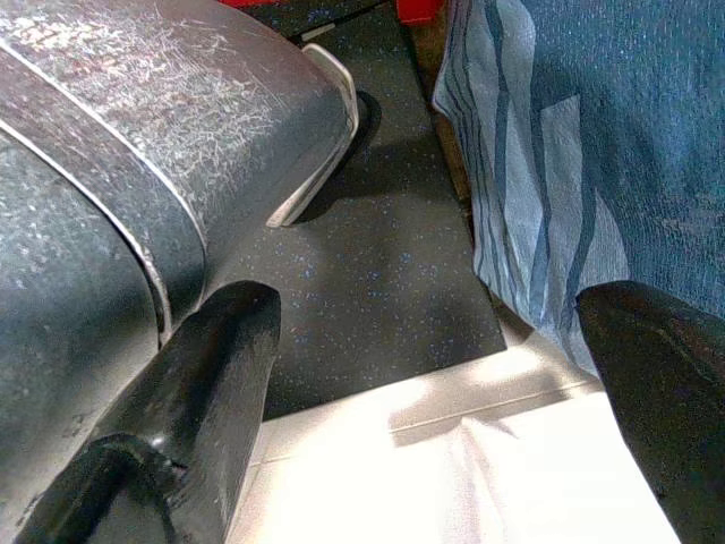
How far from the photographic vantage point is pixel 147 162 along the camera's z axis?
0.075m

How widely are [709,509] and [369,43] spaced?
56.7 cm

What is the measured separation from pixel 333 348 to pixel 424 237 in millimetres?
201

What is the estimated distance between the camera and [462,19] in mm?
300

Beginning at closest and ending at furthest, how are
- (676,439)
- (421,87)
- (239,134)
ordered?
(676,439), (239,134), (421,87)

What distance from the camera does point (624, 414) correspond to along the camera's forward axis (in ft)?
0.275

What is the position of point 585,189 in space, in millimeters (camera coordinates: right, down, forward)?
(109, -36, 220)

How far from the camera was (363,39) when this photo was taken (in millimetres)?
544

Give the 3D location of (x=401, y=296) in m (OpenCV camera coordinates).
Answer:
(0.056, 0.043, 0.618)

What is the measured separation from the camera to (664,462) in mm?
74

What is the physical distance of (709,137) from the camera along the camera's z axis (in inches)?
5.51

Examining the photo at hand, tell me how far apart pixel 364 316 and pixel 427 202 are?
0.582ft

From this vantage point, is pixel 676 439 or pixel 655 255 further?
pixel 655 255

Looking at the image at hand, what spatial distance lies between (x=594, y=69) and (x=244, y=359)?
7.20 inches

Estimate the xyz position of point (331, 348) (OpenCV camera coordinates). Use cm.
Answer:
(-4.1, 11.8, 64.6)

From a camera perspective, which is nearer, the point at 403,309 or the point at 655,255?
the point at 655,255

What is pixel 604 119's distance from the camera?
0.186 meters

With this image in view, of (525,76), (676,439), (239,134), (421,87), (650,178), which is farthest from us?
(421,87)

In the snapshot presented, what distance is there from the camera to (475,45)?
28.5 centimetres

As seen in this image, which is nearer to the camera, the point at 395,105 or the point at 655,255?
the point at 655,255

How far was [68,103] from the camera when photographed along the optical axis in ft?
0.234

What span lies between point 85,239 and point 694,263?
187 millimetres

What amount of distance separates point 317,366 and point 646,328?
60.6 centimetres
